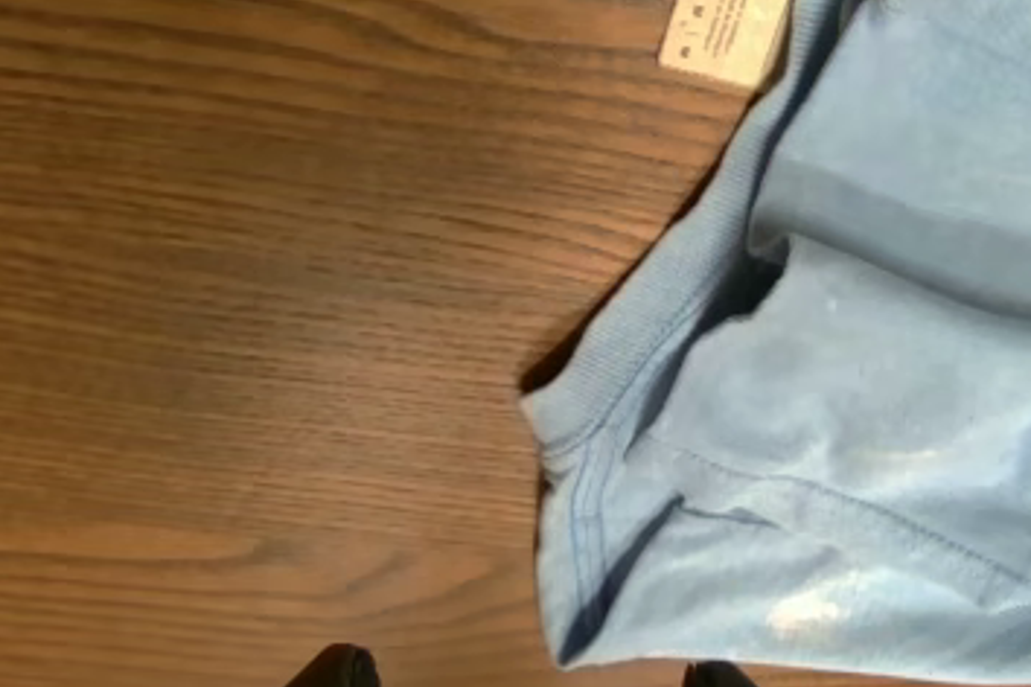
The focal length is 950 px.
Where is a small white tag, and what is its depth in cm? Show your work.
Location: (723, 33)
Endpoints: (676, 2), (783, 30)
Size in the image = sqrt((783 - 676)^2 + (30 - 2)^2) = 111 px
Physical size ≈ 2.4 cm
Depth = focal length * physical size / size in the image = 950 * 2.4 / 111 = 20.5 cm
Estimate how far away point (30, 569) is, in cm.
27.9
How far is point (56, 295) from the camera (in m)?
0.23
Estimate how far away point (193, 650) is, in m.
0.30
